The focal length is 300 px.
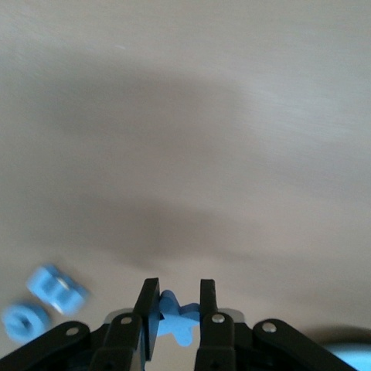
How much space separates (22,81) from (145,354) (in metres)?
0.178

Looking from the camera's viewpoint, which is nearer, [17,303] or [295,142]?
[295,142]

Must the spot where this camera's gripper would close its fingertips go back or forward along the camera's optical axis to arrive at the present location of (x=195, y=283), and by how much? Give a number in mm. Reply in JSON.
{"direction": "forward", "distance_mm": 62}

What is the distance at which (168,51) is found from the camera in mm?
185

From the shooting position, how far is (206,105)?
191 mm

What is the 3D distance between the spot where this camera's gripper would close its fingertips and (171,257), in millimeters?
58

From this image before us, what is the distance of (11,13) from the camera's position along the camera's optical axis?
0.186 meters

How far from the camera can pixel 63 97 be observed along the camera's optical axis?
197 mm

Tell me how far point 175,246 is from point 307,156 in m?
0.111

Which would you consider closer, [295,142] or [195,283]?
[295,142]

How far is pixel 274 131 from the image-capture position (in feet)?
0.629

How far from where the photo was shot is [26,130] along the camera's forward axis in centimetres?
20.5

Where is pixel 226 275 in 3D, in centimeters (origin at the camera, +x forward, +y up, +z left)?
(22.2, -6.7, -3.0)

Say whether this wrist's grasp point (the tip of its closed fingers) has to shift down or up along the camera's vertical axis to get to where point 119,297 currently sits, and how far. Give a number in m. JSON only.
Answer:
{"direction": "down", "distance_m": 0.027}

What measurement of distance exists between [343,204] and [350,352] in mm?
110

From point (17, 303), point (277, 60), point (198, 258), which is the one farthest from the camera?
point (17, 303)

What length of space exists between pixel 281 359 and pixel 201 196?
0.124 metres

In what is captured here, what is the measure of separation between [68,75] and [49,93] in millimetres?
17

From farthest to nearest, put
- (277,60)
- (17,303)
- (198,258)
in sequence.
(17,303) > (198,258) > (277,60)

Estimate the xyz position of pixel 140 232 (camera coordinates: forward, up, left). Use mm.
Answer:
(218, -34, 32)

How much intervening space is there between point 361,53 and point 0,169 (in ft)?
0.816

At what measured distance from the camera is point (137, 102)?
19.4 cm

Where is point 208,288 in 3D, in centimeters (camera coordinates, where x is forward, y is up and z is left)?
(14.4, -5.0, -1.1)

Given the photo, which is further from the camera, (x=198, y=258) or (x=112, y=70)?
(x=198, y=258)

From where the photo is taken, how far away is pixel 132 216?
0.215 meters

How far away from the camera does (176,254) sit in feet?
0.723

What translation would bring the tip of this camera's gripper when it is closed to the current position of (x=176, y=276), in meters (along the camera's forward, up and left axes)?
(0.061, -0.009, 0.003)
